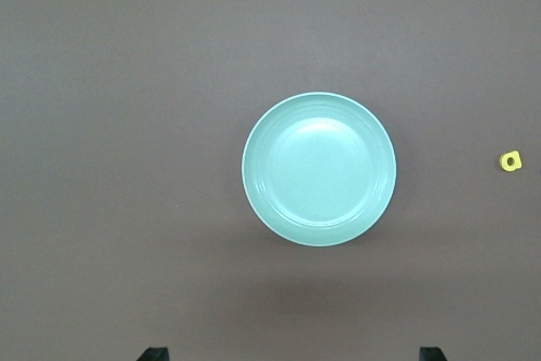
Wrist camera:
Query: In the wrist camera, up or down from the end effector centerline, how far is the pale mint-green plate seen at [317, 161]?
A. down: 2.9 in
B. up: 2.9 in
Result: B
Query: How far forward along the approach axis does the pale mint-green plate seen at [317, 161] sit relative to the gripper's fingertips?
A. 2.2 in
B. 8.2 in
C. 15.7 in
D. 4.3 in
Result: C
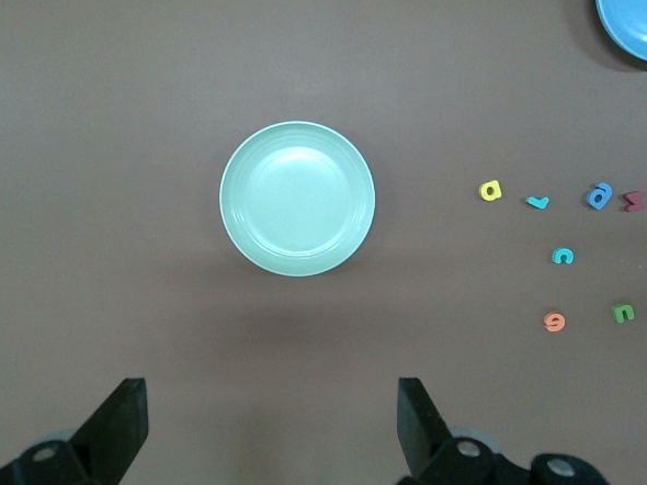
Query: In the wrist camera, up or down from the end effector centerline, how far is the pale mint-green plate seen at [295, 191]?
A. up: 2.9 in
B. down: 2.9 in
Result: A
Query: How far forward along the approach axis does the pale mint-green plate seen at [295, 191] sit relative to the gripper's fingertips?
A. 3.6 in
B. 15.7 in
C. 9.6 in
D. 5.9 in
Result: B
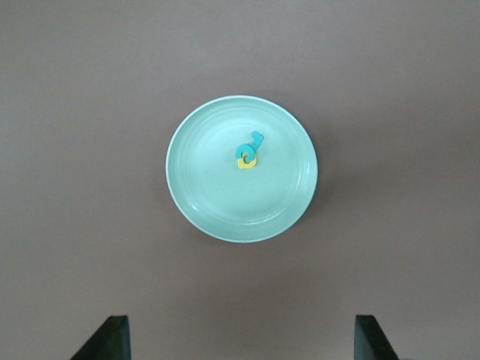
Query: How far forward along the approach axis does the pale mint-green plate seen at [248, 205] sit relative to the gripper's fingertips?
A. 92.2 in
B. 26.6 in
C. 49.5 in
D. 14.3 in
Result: D
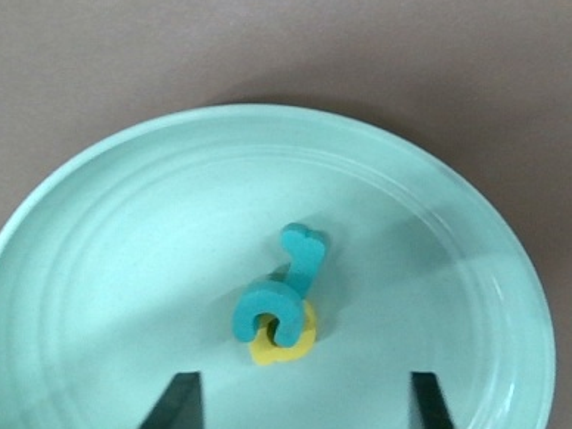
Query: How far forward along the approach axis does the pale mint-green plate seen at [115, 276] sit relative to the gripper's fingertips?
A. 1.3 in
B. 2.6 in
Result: A
